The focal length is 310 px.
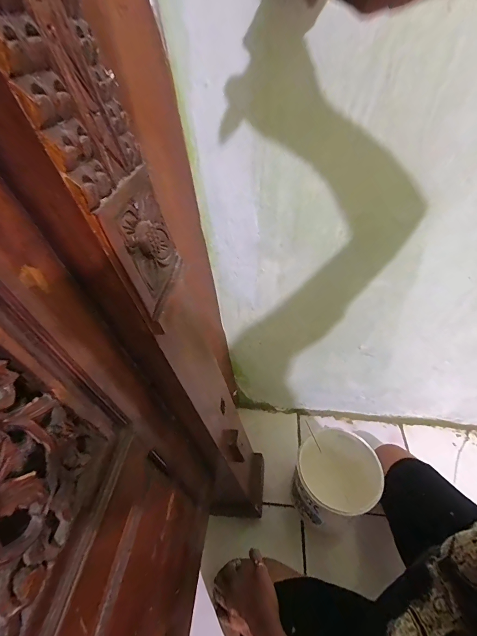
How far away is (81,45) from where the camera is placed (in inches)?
8.52

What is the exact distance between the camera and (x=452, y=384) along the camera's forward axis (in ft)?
2.666

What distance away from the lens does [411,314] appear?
648mm

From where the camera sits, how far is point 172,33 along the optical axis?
36.8cm

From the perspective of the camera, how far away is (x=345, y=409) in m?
0.940

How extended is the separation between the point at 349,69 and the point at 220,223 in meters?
0.275

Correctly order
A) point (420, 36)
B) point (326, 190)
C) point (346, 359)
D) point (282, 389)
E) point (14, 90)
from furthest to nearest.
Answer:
point (282, 389) > point (346, 359) > point (326, 190) > point (420, 36) > point (14, 90)

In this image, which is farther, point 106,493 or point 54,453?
point 106,493

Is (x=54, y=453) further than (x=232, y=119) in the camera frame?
No

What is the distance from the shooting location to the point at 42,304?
23.8 centimetres

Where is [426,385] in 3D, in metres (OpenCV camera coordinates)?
(0.498, 0.178, 0.822)

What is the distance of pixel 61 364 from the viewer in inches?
10.28

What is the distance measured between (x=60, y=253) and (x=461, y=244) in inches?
23.25

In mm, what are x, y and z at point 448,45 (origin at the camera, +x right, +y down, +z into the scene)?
(238, -309, 353)

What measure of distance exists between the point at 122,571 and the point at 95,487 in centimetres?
10.6

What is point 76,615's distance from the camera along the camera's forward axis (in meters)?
0.258

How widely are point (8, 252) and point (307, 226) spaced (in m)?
0.433

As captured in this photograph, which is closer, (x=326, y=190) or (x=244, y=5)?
(x=244, y=5)

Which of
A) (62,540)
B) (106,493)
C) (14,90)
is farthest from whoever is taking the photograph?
(106,493)

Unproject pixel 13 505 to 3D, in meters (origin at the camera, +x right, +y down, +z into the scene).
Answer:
(-0.157, 0.131, 0.216)

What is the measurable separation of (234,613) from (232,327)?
0.518m

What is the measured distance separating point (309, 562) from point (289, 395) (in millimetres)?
401

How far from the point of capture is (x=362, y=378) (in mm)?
815
